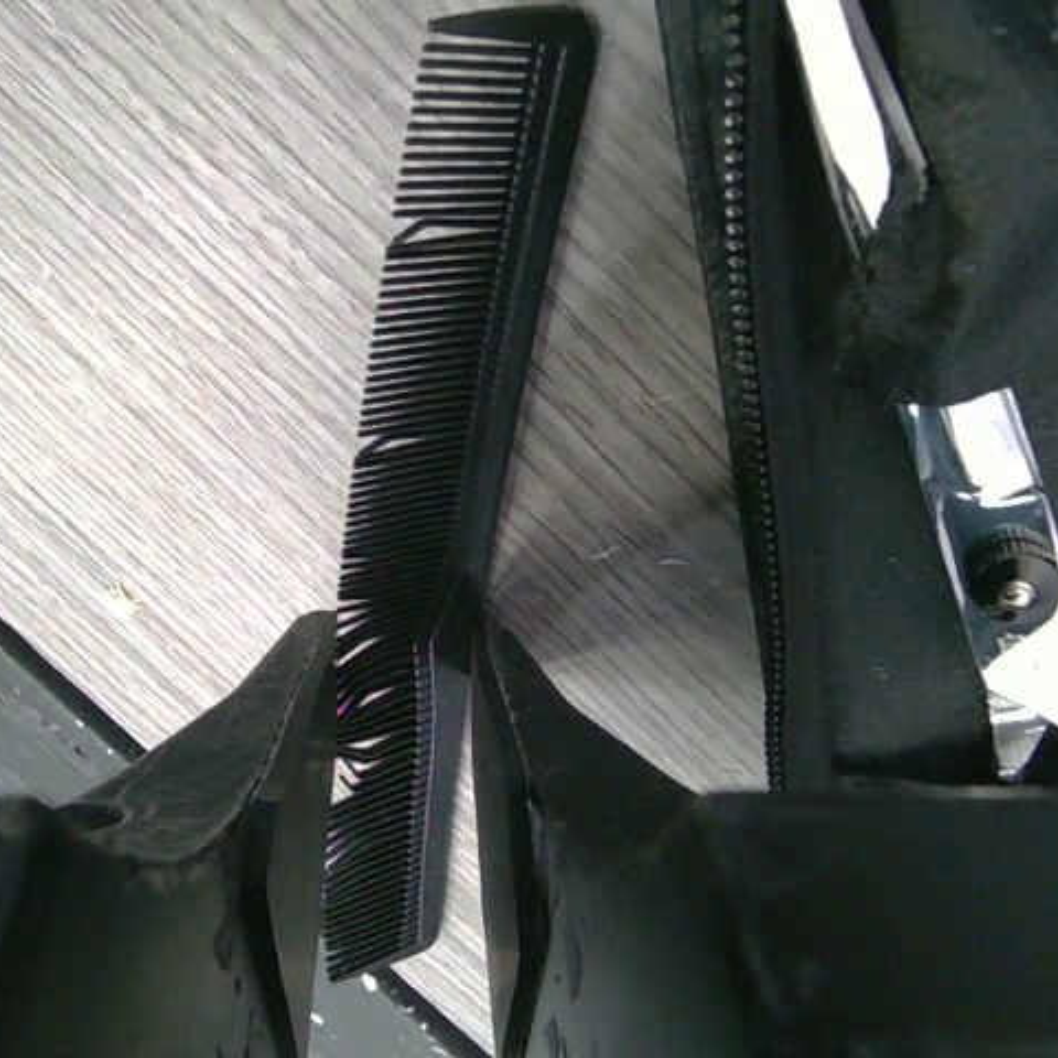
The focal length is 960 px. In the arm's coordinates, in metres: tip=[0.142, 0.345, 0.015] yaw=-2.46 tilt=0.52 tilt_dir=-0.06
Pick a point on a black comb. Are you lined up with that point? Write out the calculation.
Black comb: pixel (505, 67)
Spot straight below the gripper: (411, 639)
Error right in the image ≈ 0.012 m
Error up in the image ≈ 0.082 m
Image right, in the arm's axes = (cos(yaw), sin(yaw)) = (cos(-2.46), sin(-2.46)) = (-0.777, -0.630)
Image up, in the arm's axes = (-sin(yaw), cos(yaw)) = (0.630, -0.777)
Move = error right · image right + error up · image up = 0.012 · (-0.777, -0.630) + 0.082 · (0.630, -0.777) = (0.042, -0.071) m
New position = tip + move = (0.142, 0.345) + (0.042, -0.071) = (0.184, 0.274) m
Length of the move = √(0.042² + (-0.071)²) = 0.082 m
Lined up (within 0.02 m)? 0.082 ≥ 0.02, so no
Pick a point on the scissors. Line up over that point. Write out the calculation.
Scissors: pixel (973, 457)
Spot straight below the gripper: (411, 639)
Error right in the image ≈ 0.067 m
Error up in the image ≈ 0.049 m
Image right, in the arm's axes = (cos(yaw), sin(yaw)) = (cos(-2.46), sin(-2.46)) = (-0.777, -0.630)
Image up, in the arm's axes = (-sin(yaw), cos(yaw)) = (0.630, -0.777)
Move = error right · image right + error up · image up = 0.067 · (-0.777, -0.630) + 0.049 · (0.630, -0.777) = (-0.021, -0.080) m
New position = tip + move = (0.142, 0.345) + (-0.021, -0.080) = (0.121, 0.265) m
Length of the move = √((-0.021)² + (-0.080)²) = 0.083 m
Lined up before moving (within 0.02 m)? 0.083 ≥ 0.02, so no
